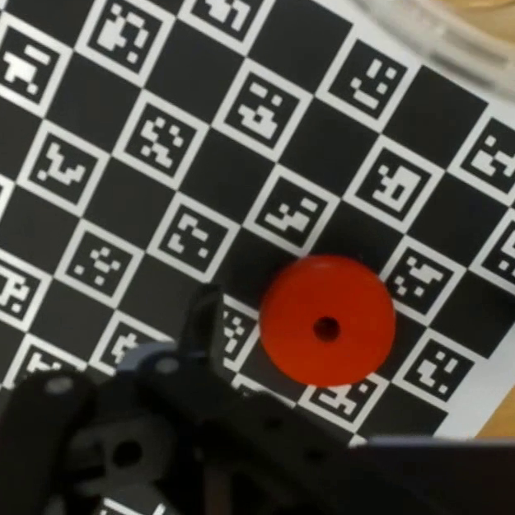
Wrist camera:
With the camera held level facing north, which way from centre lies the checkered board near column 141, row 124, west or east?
west
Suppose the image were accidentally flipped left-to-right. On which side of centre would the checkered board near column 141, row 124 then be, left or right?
right
